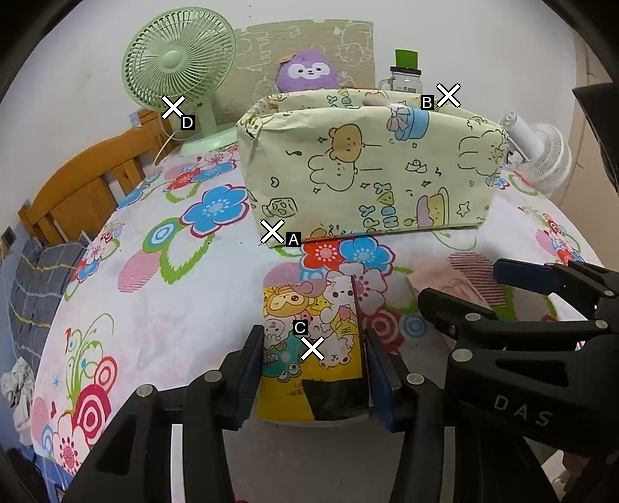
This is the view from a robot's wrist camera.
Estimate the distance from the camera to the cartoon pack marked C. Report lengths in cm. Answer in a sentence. I'd say 10.0 centimeters.
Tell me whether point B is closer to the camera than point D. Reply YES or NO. NO.
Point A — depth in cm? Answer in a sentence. Its depth is about 16.8 centimeters.
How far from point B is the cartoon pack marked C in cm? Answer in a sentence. The distance is about 79.0 centimeters.
